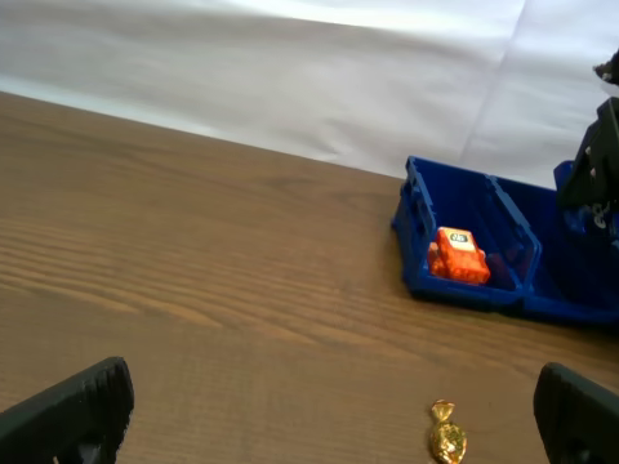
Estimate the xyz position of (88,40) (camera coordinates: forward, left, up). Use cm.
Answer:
(58.5, 30.5, 26.5)

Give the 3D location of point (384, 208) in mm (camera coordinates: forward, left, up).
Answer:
(544, -99, 31)

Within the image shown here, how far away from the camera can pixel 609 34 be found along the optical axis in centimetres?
52.7

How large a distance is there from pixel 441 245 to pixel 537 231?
19.3 cm

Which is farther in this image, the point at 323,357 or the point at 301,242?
the point at 301,242

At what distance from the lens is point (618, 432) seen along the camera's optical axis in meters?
0.07

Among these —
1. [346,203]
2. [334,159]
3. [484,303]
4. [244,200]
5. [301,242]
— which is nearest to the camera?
[484,303]

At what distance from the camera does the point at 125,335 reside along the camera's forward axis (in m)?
0.29

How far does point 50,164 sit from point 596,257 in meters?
0.59

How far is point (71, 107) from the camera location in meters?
0.60

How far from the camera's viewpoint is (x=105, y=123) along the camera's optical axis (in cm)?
58.7

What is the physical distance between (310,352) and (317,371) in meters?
0.02

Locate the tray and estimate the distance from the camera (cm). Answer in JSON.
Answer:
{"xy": [463, 290], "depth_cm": 37.1}

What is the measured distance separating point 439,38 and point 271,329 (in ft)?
1.46

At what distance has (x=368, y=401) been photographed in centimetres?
28.6

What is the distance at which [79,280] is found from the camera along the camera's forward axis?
33.0cm

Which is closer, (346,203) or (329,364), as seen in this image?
(329,364)

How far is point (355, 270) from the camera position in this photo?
414mm
